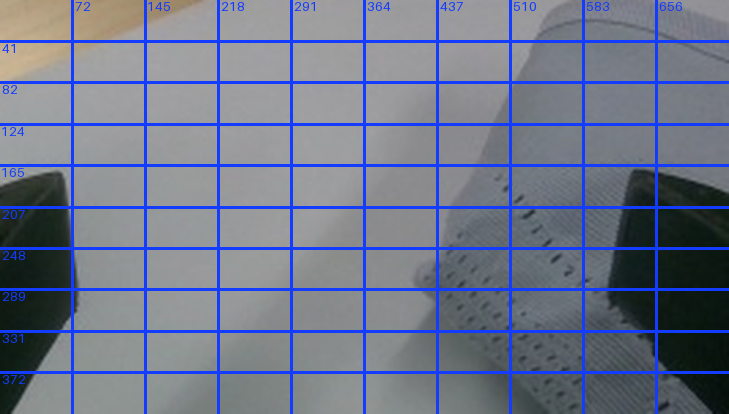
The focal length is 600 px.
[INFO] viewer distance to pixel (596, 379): 5.0 inches
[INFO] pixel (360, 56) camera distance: 9.8 inches
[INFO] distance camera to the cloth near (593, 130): 5.7 inches
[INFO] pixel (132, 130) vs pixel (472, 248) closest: pixel (472, 248)
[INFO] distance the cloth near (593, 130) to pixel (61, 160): 6.2 inches
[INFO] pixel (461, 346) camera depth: 6.6 inches
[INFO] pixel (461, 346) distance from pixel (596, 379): 1.8 inches
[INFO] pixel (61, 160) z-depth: 7.2 inches
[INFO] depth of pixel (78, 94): 8.1 inches
